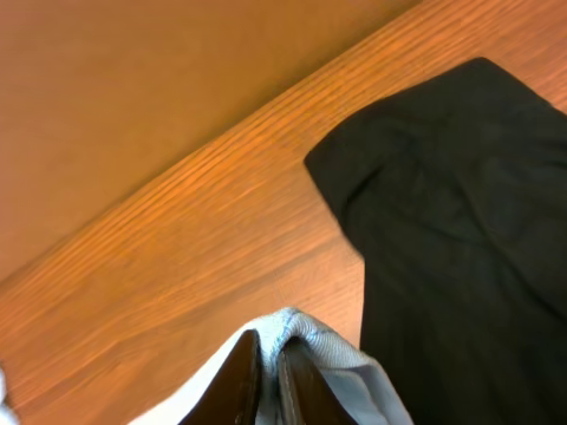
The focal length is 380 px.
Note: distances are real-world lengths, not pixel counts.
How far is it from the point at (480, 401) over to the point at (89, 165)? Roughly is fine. The actual distance between the point at (480, 401) and the point at (89, 165) is close to 371 mm.
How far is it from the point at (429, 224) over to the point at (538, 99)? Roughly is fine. The actual distance between the point at (429, 224) and the point at (538, 99) is close to 120 mm.
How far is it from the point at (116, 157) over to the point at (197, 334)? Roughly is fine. The actual distance between the point at (116, 157) and the point at (197, 334) is close to 190 mm.
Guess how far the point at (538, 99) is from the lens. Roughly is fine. The point at (538, 99) appears at a camera distance of 283 mm.
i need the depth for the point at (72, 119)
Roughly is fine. The camera is separated from the point at (72, 119) by 319 mm.
